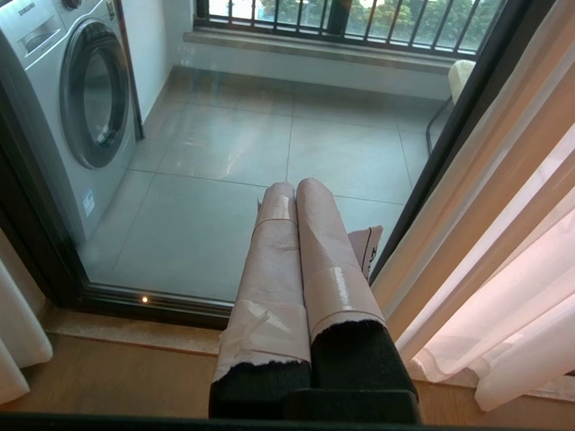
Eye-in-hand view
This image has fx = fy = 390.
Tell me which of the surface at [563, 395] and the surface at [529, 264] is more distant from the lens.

The surface at [563, 395]

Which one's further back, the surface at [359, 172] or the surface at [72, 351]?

The surface at [359, 172]

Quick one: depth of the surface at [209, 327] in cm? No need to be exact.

104 cm

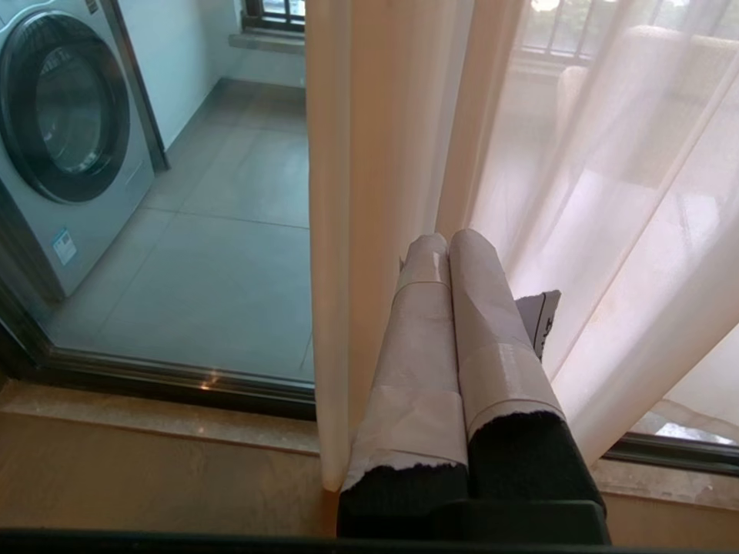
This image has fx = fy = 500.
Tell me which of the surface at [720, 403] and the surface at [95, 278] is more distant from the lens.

The surface at [95, 278]

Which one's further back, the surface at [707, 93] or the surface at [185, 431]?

The surface at [185, 431]

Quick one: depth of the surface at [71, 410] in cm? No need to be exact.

109 cm

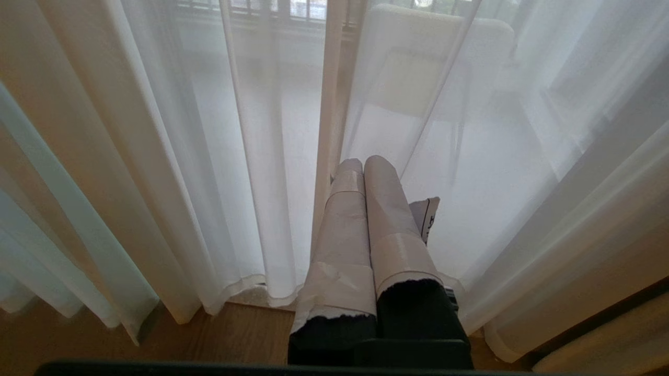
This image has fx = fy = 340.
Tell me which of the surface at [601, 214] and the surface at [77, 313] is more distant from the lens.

The surface at [77, 313]

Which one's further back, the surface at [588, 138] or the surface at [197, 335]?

The surface at [197, 335]

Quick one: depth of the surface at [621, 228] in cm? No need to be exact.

58 cm

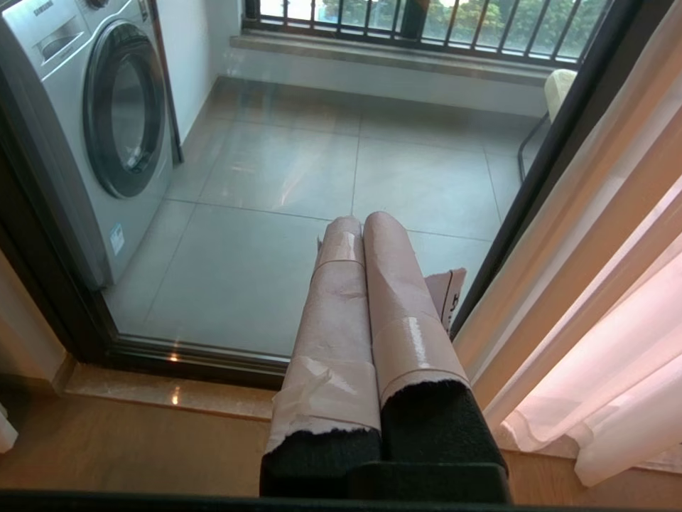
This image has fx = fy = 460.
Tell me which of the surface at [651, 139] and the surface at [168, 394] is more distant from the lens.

The surface at [168, 394]

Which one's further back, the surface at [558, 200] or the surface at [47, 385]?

The surface at [47, 385]

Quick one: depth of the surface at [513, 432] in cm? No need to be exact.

105 cm

